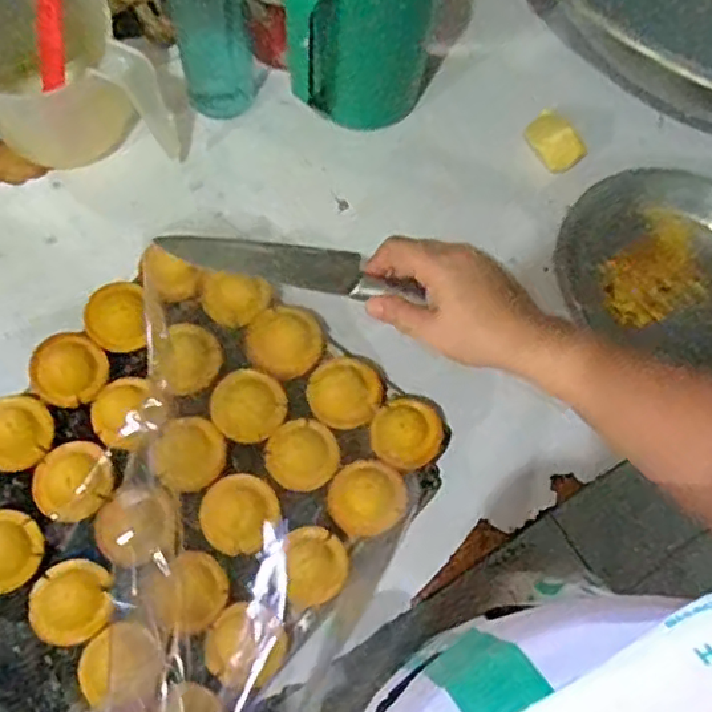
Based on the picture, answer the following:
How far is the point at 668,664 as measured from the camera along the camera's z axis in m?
0.25

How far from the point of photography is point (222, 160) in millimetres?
764

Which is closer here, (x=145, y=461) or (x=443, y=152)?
(x=145, y=461)

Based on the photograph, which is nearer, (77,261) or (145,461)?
(145,461)

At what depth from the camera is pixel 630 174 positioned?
75.2cm

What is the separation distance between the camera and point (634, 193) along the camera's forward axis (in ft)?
2.47

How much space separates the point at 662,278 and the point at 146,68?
0.53 meters

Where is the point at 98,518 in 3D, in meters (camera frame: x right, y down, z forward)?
(-0.209, 0.132, 0.605)

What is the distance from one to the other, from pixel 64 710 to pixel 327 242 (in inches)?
18.22

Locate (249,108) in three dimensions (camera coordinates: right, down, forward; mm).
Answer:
(-112, -260, 781)

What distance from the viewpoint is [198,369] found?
0.65m

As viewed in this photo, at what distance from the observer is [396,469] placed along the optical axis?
626mm

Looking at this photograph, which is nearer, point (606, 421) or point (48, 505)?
point (606, 421)

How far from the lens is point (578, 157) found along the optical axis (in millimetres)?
753

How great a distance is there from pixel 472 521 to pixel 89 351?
0.37 metres

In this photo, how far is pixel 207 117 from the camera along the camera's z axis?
0.77 metres

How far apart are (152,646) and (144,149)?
1.544 ft

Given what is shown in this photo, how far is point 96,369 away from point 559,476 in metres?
0.43

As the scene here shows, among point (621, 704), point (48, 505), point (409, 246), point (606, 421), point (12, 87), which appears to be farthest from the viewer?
point (12, 87)

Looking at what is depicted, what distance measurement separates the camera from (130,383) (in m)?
0.63

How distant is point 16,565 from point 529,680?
0.44 meters

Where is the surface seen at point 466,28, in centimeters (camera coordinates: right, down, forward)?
(12.3, -36.4, 82.5)

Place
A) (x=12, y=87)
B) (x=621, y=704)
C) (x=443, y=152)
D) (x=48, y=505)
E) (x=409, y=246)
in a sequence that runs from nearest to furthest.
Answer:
(x=621, y=704)
(x=409, y=246)
(x=48, y=505)
(x=12, y=87)
(x=443, y=152)
